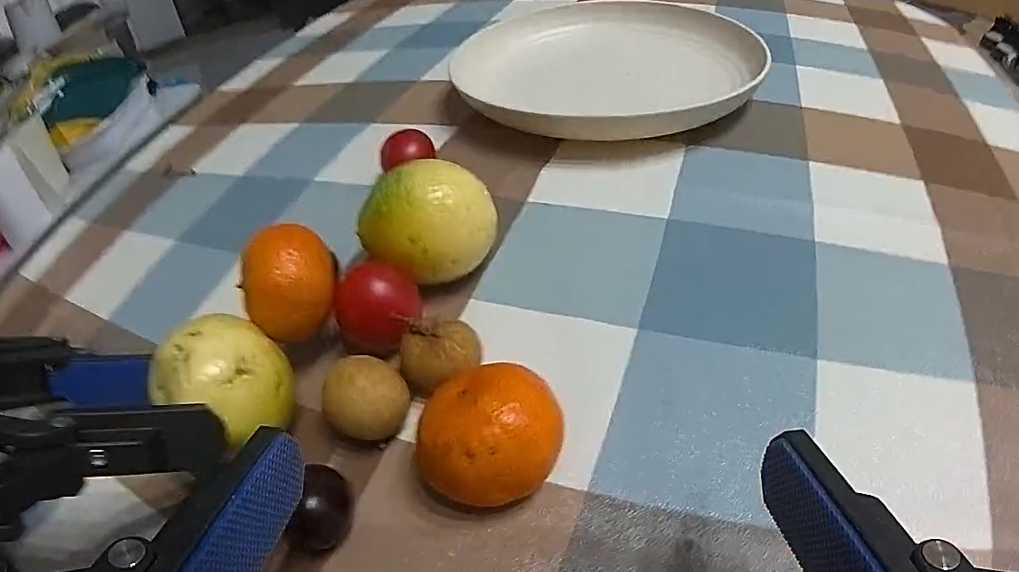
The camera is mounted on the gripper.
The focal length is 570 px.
Determine whether the orange at (492, 429) is down or up from the plate at (594, 68) in the image. -> Down
Which way does the red tomato at (379, 300) have to go in the picture to reach the plate at (594, 68)? Up or down? -> Up
In the photo, is the red tomato at (379, 300) right or left of the plate at (594, 68)? -> Left
Quick check: is the orange at (492, 429) more than 16 millimeters wide? -> Yes
Quick one: is the plate at (594, 68) closer to the lens than the red tomato at (379, 300), or farther? -> Farther
When the orange at (492, 429) is the comparison point, does the plate at (594, 68) sit farther from the camera or closer to it? -> Farther
